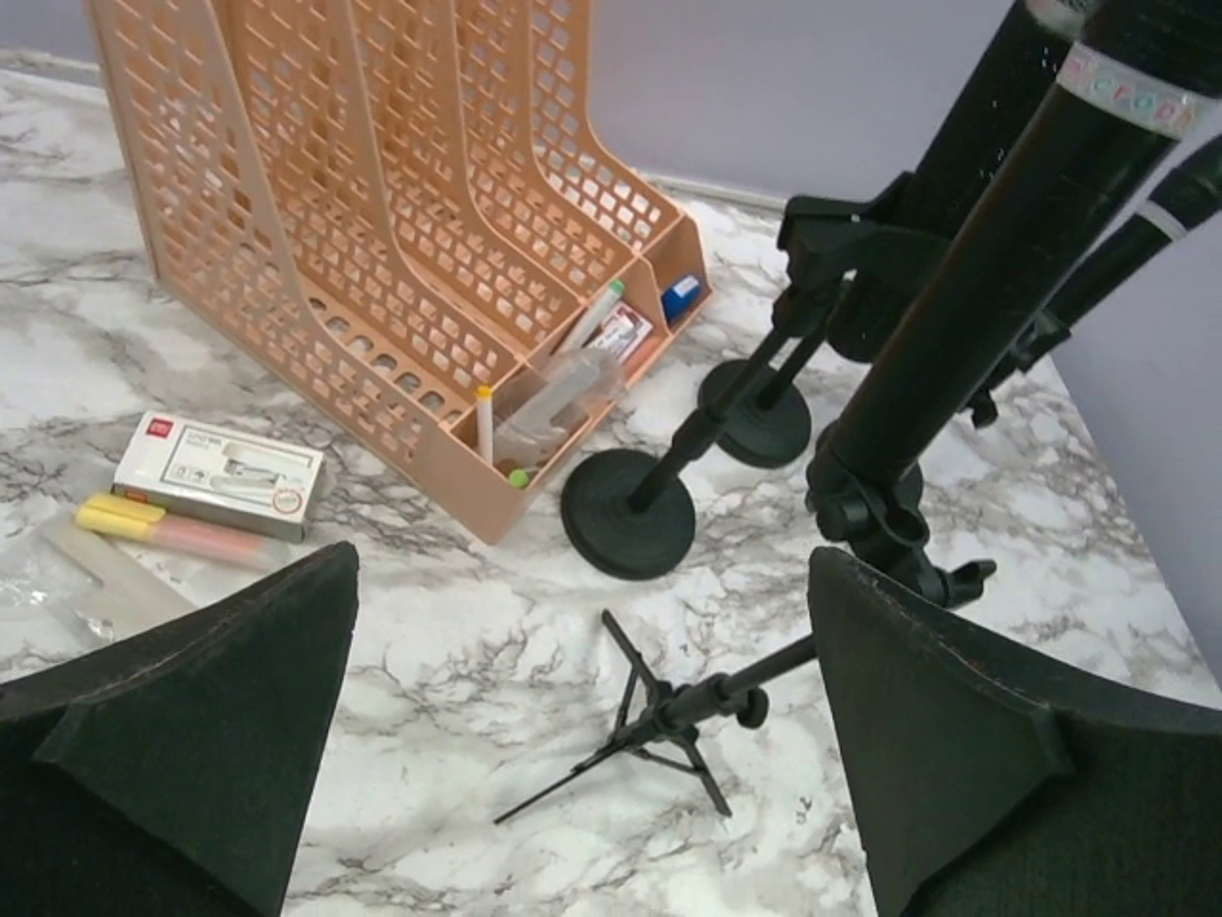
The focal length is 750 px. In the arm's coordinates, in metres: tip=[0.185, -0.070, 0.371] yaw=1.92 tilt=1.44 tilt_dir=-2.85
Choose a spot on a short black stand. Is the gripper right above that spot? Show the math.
Short black stand: pixel (673, 711)
Going straight down, the gripper lands at: (391, 803)
Gap right in the picture ≈ 0.139 m
Gap up in the picture ≈ 0.042 m
Picture right, in the arm's axes = (cos(yaw), sin(yaw)) = (cos(1.92), sin(1.92)) = (-0.342, 0.940)
Picture up, in the arm's axes = (-sin(yaw), cos(yaw)) = (-0.940, -0.342)
Move = gap right × picture right + gap up × picture up = 0.139 × (-0.342, 0.940) + 0.042 × (-0.940, -0.342) = (-0.087, 0.116) m
Goal = tip + move = (0.185, -0.070) + (-0.087, 0.116) = (0.098, 0.046) m
Distance to move = √((-0.087)² + 0.116²) = 0.145 m
Lined up (within 0.02 m)? 0.145 ≥ 0.02, so no
